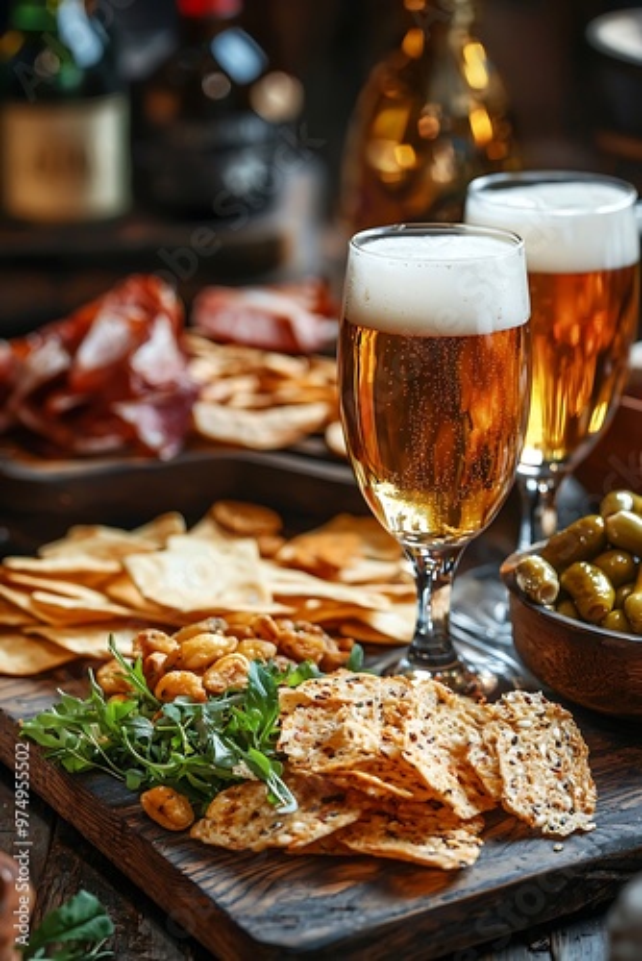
Question: Do you know how wide the green olive near <589, 591> is (cm)? Tell me briefly.
Answer: The green olive near <589, 591>: about 1.6 cm.

Question: How wide is the beer glass with stem near <435, 406> where the fingers would close on it (cm)? Tell me briefly.
Answer: Roughly 7.0 cm.

Question: Now find how far the beer glass with stem near <435, 406> is from the green herb garnish near <172, 733>. (Unit: cm) Tell me briefly.
Answer: Roughly 15.9 cm in a straight line.

Question: Which is the longer object end to end, the beer glass with stem near <435, 406> or the pile of nuts? Tell me briefly.
Answer: In real life, the beer glass with stem.

Question: If you measured the green herb garnish near <172, 733> with a tape, what would you get along its longest side (cm)? Tell me briefly.
Answer: It's 12.8 cm long.

Question: How long does the stack of crackers near <410, 771> measure from end to end (cm)? Tell me briefly.
Answer: 13.7 cm.

